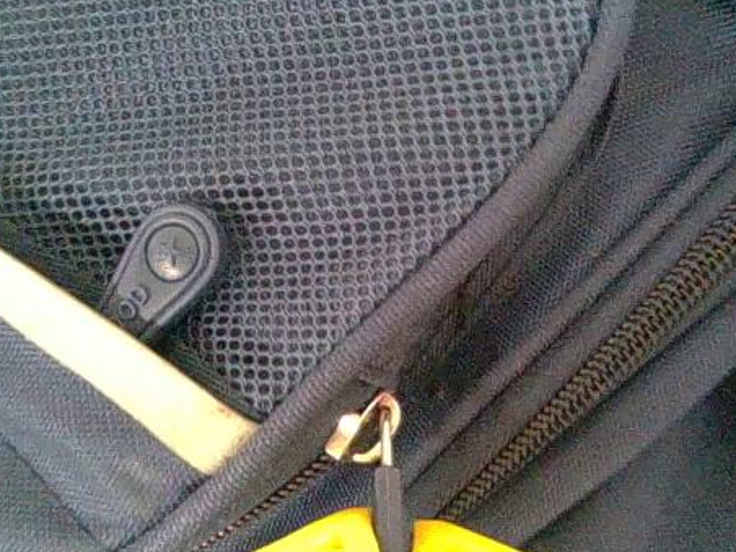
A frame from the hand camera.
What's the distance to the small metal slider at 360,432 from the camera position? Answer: About 3.5 inches
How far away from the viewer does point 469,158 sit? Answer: About 3.6 inches
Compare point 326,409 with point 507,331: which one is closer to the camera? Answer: Point 326,409
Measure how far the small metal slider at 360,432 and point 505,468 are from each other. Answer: About 1.3 inches
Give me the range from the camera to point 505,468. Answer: About 4.3 inches
